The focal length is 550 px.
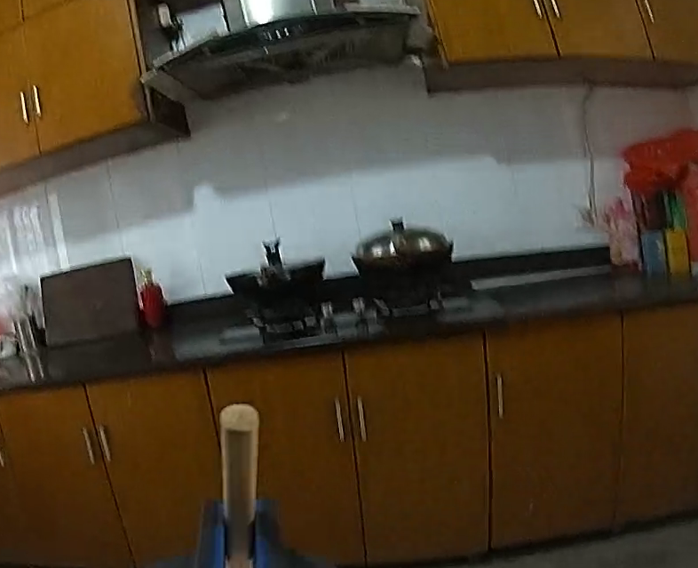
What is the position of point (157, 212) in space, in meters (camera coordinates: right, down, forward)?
(-0.708, -0.284, 1.967)

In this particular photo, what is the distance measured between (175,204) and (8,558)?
4.893 feet

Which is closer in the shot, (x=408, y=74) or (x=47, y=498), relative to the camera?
(x=47, y=498)

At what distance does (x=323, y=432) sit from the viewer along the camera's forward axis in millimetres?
1435

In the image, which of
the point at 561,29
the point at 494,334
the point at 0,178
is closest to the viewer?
the point at 494,334

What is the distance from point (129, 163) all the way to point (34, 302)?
2.297 feet

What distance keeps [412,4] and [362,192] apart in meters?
0.713

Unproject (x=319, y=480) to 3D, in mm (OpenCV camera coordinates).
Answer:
(-74, 543, 1452)

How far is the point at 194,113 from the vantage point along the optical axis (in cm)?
193.0

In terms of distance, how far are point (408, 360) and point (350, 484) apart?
0.386 meters

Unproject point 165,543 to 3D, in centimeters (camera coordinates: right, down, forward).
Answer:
(-55.7, 80.4, 149.1)

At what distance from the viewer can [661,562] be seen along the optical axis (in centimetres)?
130.9

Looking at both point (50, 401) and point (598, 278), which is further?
point (598, 278)

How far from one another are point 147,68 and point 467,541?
175.6 centimetres

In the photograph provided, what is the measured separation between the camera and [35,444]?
4.783 ft

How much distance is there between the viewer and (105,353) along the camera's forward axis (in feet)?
5.472

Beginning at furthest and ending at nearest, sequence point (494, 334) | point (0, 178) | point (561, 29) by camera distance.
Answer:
point (0, 178) → point (561, 29) → point (494, 334)

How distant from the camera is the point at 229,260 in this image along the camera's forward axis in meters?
1.969

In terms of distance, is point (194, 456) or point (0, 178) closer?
point (194, 456)

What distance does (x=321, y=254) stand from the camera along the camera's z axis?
195.9cm

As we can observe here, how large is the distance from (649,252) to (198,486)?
1.708 metres

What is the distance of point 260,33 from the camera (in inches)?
57.03

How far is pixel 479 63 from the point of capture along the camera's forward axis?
1.571m
